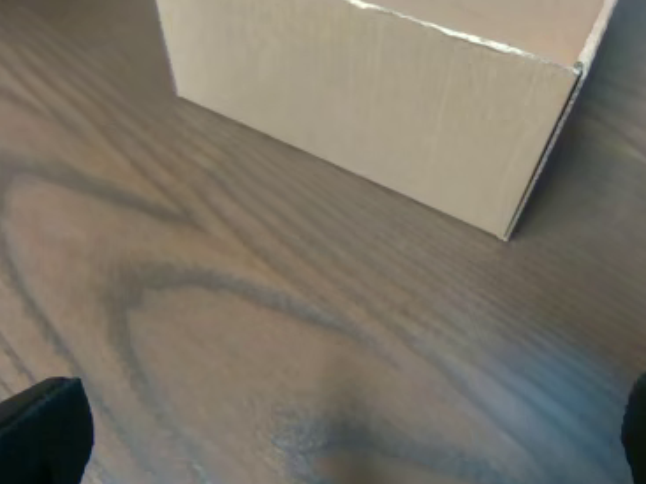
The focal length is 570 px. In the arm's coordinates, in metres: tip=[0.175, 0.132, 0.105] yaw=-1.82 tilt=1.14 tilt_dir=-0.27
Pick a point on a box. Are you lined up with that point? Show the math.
Box: pixel (374, 37)
Spot straight below the gripper: below the picture
Error right in the picture ≈ 0.010 m
Error up in the picture ≈ 0.164 m
Picture right, in the arm's axes = (cos(yaw), sin(yaw)) = (cos(-1.82), sin(-1.82)) = (-0.247, -0.969)
Picture up, in the arm's axes = (-sin(yaw), cos(yaw)) = (0.969, -0.247)
Move = error right * picture right + error up * picture up = 0.010 * (-0.247, -0.969) + 0.164 * (0.969, -0.247) = (0.156, -0.050) m
Target = tip + move = (0.175, 0.132) + (0.156, -0.050) = (0.331, 0.082) m
Length of the move = sqrt(0.156^2 + (-0.050)^2) = 0.164 m
Lined up (within 0.02 m)? 0.164 >= 0.02, so no
